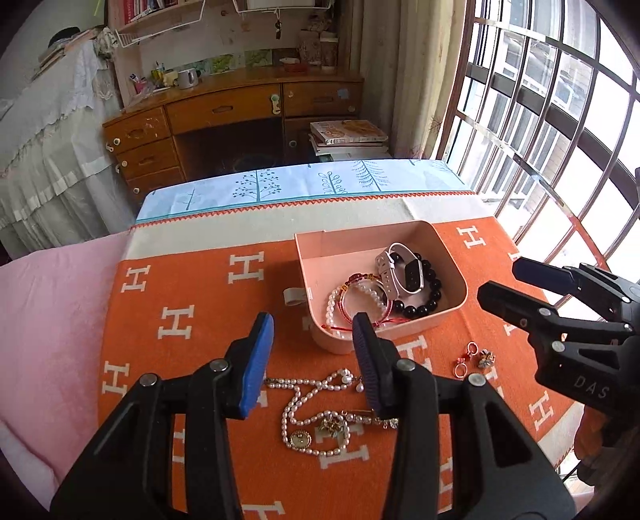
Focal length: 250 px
Prompt: How far are the point at (303, 125) and the point at (371, 292) from each other in inches? Digits only.
Response: 39

Prompt: Of the point at (163, 119) and the point at (446, 252), which one is farther from the camera?
Response: point at (163, 119)

Prompt: Depth estimate for the point at (182, 176), please. Measure in inches. Digits only.
Response: 44

Prompt: Distance between the point at (446, 252) and the point at (219, 220) please
Measure in inches. Digits only.
Response: 13

Prompt: Looking at this photo, what's the depth of the point at (371, 292) in inches? Digits only.
Response: 11

